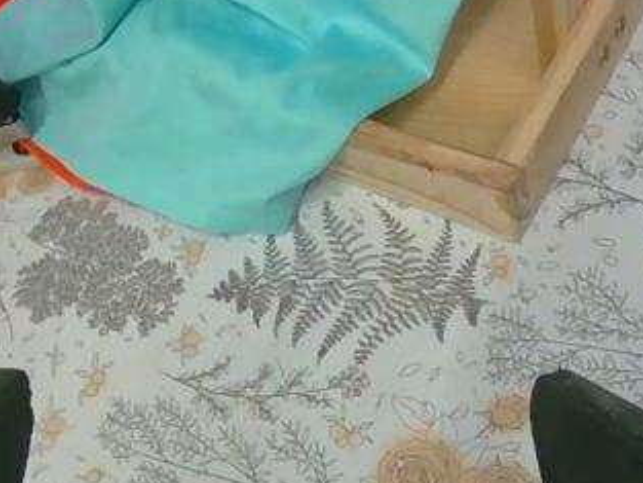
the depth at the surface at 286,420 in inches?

18.5

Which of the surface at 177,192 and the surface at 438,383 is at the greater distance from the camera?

surface at 177,192

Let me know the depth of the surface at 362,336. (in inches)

18.9

